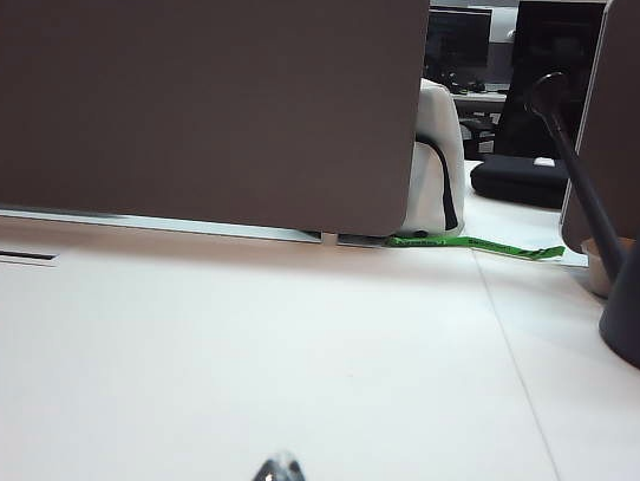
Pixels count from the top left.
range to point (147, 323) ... 51.6 cm
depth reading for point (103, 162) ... 72.8 cm
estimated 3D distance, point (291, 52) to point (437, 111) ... 21.9 cm
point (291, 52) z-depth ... 64.7 cm
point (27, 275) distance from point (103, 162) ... 19.3 cm
